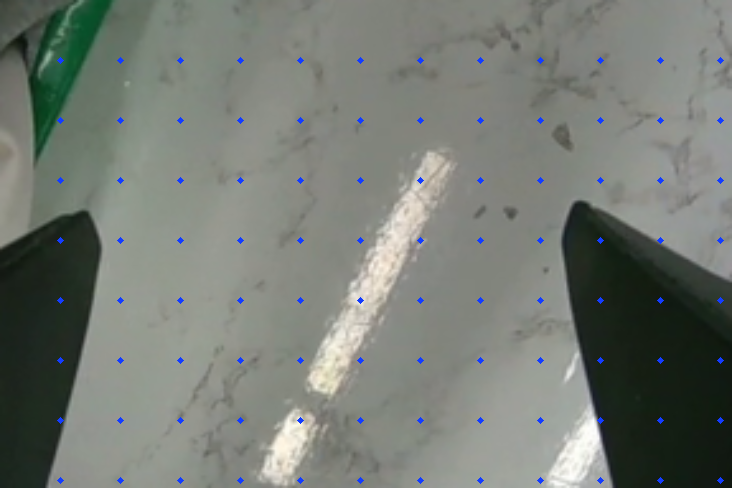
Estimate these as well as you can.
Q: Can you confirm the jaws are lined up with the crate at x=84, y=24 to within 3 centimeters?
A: no
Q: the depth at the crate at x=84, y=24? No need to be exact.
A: approximately 21 centimeters
